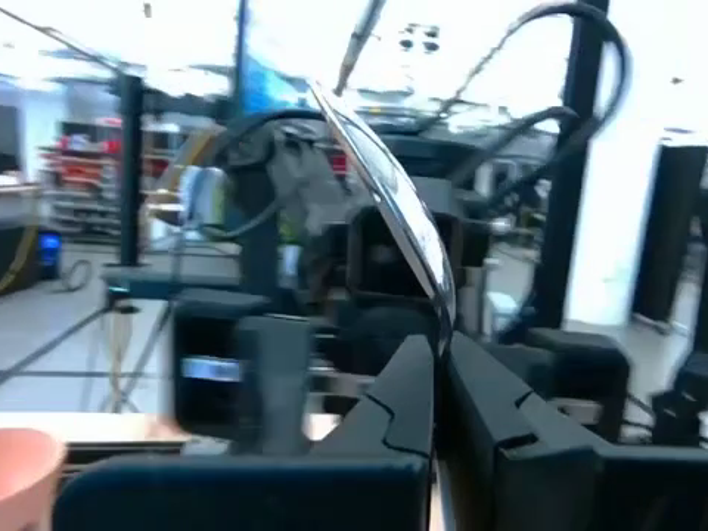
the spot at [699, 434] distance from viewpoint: 63.6 cm.
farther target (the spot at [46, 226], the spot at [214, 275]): The spot at [46, 226].
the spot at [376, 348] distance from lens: 20.2 cm.
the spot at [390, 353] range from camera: 20.1 cm.
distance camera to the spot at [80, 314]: 379.7 cm.
